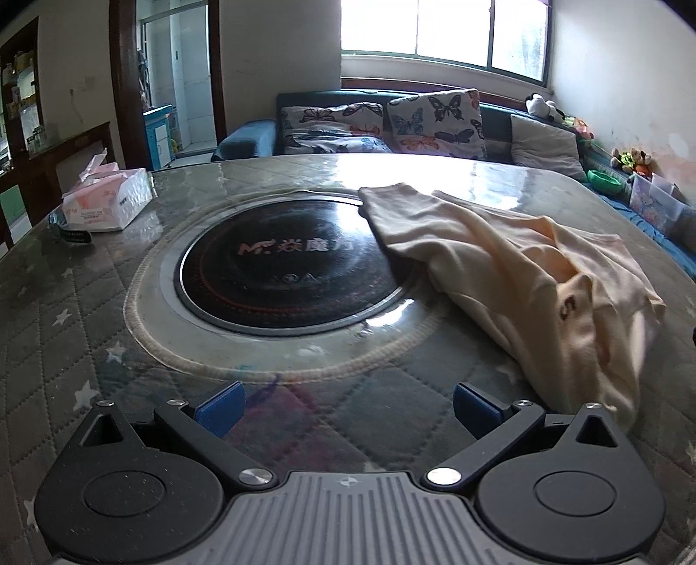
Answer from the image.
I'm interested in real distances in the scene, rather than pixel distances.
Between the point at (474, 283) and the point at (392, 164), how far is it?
0.37 meters

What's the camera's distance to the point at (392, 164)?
0.51 meters

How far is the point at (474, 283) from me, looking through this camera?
0.22 meters

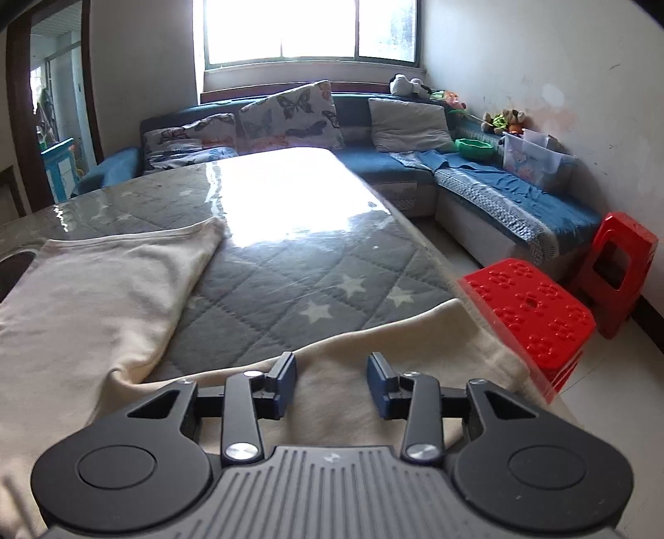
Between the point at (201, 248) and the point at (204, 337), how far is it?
0.10 meters

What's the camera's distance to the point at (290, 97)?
1.61 meters

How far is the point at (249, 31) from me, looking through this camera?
1.87 meters

